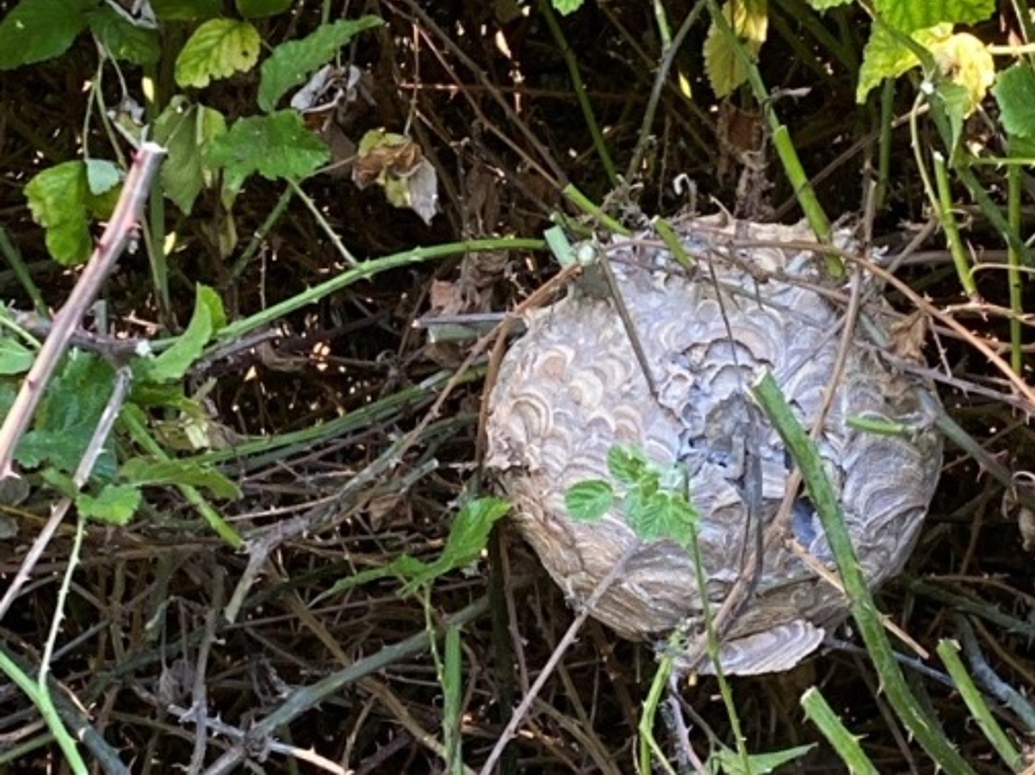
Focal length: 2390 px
How long is the bramble leaf at x=306, y=58 physically? Answer in a sentence. The true length of the bramble leaf at x=306, y=58, not its pixel size, is 8cm.
Does the grey nest shell measure less than 11cm from side to side? No.
What's the camera's distance to the green leaf at x=70, y=417? Answer in a sentence. From the lens, the green leaf at x=70, y=417 is about 111cm away.
depth from camera for the thin green stem at x=1015, y=265
Answer in a sentence. In this image, the depth of the thin green stem at x=1015, y=265 is roughly 124cm.
Tell me the distance from the viewpoint to the bramble leaf at x=306, y=58. Answer in a sentence. Looking through the camera, the bramble leaf at x=306, y=58 is about 127cm away.
what depth is the grey nest shell at
Answer in a sentence. The camera depth at the grey nest shell is 125cm.
